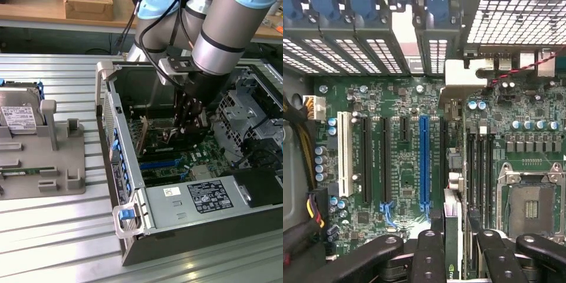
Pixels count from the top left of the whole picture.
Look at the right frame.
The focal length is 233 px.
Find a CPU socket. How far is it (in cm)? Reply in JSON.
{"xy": [531, 203], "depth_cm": 25.3}
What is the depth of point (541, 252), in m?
0.09
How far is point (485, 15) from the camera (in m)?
0.16
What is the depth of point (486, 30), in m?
0.18
